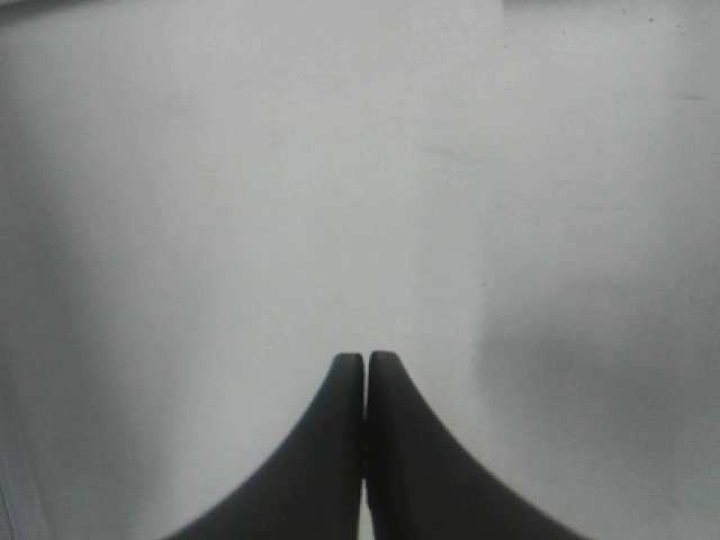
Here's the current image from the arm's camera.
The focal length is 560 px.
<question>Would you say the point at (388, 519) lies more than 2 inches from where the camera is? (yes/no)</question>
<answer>Yes</answer>
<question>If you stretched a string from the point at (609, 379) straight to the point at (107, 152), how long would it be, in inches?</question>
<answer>8.9</answer>
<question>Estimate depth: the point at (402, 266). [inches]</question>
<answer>7.7</answer>
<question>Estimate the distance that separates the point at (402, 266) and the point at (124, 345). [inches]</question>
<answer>5.1</answer>
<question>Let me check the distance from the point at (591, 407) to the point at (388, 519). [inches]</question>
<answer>4.3</answer>
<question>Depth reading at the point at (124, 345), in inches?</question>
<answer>9.5</answer>
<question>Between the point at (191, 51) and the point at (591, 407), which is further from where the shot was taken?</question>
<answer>point at (191, 51)</answer>
